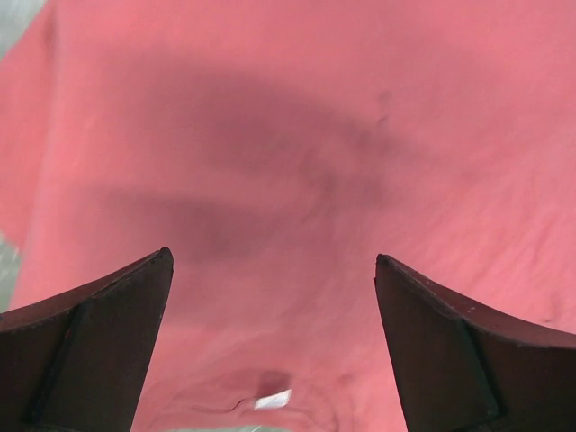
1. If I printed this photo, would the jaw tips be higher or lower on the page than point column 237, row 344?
In the photo, the jaw tips appear higher than point column 237, row 344.
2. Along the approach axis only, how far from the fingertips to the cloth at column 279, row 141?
It's 0.082 meters.
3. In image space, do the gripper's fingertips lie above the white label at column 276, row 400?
Yep.
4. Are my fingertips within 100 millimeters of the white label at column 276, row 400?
nope
